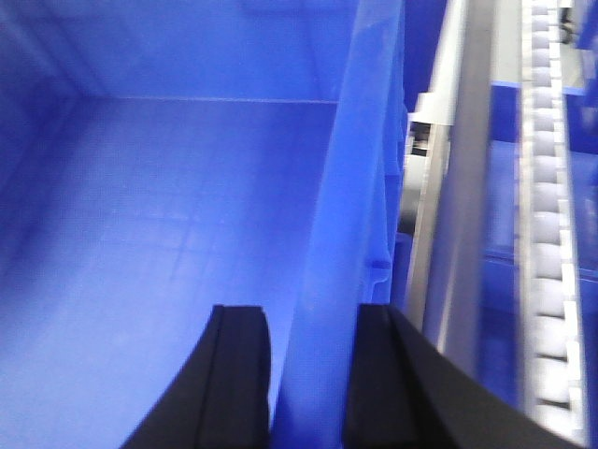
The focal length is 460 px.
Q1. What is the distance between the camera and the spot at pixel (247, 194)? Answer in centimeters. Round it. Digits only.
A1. 33

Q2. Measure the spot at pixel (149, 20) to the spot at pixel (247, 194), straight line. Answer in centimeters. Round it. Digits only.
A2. 13

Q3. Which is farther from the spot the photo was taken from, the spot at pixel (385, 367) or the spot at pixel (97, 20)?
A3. spot at pixel (97, 20)

